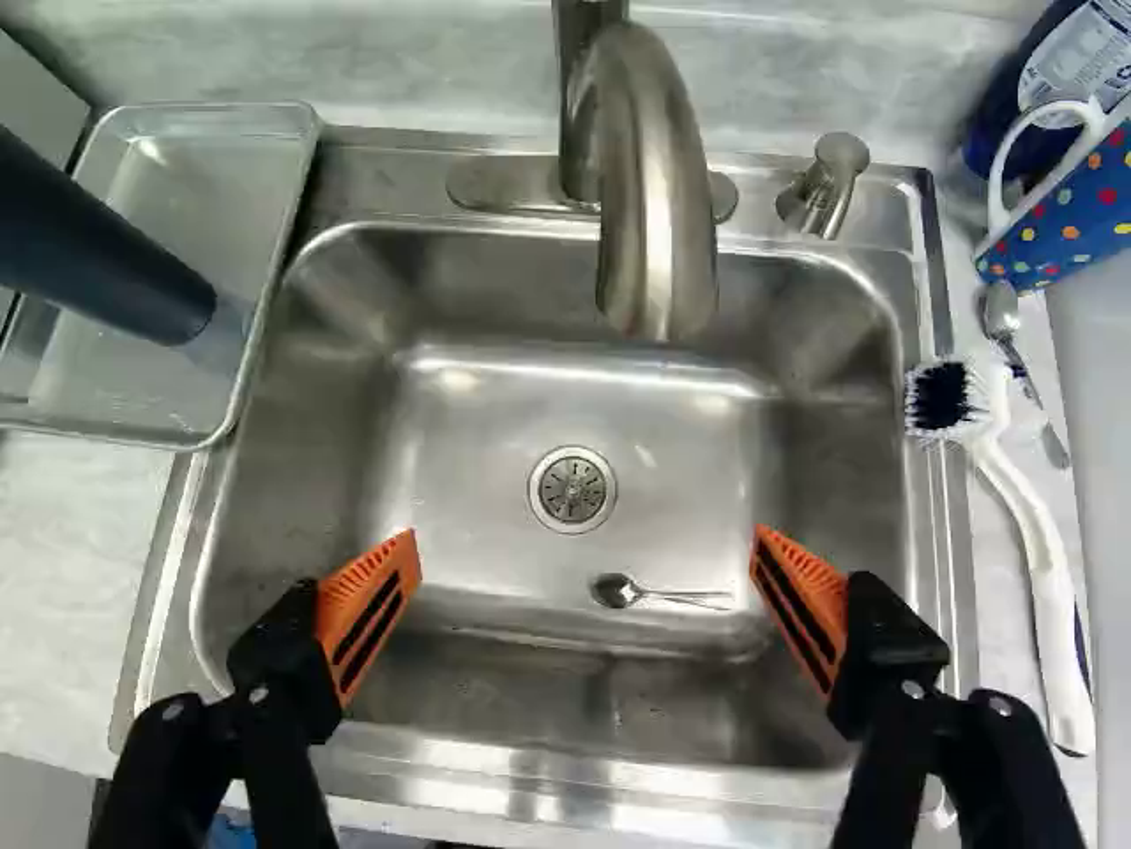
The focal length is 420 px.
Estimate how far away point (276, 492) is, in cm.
37.2
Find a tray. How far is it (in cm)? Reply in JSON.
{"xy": [205, 175], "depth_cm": 39.3}
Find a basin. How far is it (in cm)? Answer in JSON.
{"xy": [446, 379], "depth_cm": 55.3}
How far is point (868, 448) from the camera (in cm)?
36.9
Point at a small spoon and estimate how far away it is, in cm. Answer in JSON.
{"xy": [610, 588], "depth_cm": 51.1}
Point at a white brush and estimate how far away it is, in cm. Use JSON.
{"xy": [951, 405], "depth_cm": 30.2}
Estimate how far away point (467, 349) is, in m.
0.548
